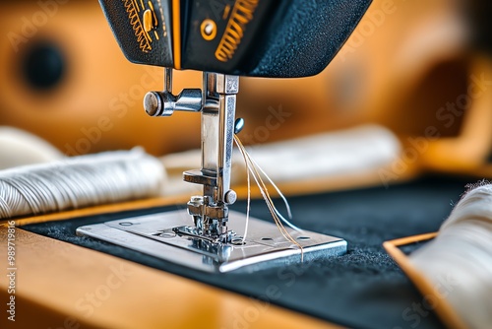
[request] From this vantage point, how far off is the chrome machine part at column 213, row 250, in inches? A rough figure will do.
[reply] 16
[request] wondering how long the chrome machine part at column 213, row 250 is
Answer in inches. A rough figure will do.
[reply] 4
